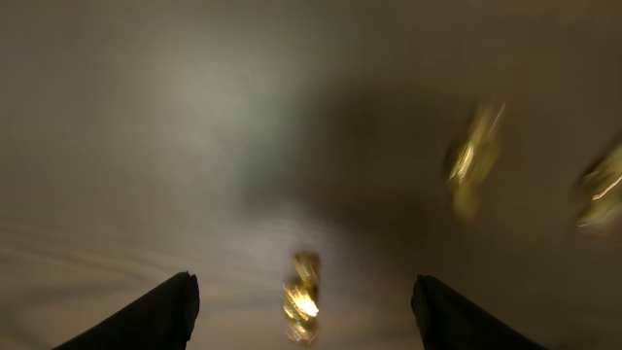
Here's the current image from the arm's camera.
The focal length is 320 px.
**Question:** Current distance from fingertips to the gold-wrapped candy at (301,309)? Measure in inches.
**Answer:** About 4.6 inches

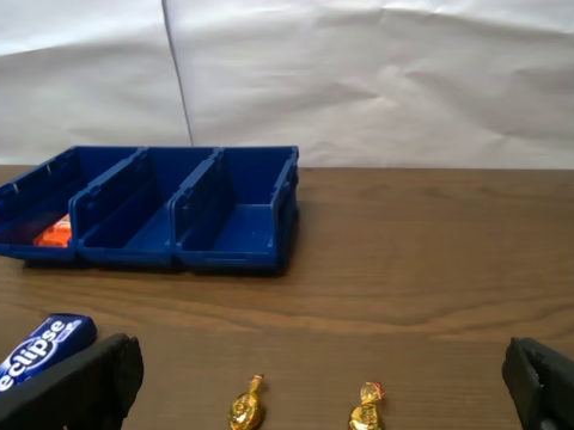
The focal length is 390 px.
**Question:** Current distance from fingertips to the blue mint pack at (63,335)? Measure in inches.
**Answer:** About 11.3 inches

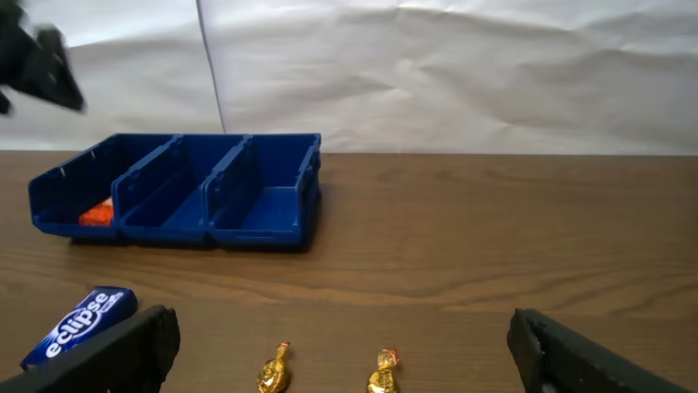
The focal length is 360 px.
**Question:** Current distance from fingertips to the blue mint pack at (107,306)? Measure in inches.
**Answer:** About 11.3 inches

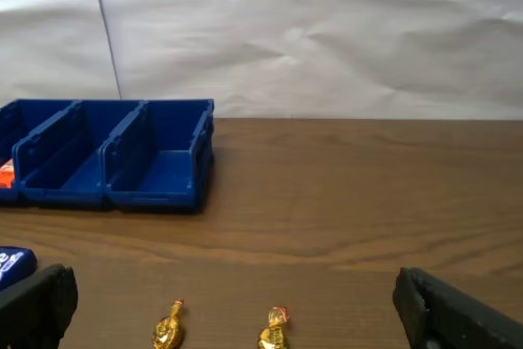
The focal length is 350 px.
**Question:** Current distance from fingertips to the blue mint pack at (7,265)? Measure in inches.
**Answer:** About 11.3 inches

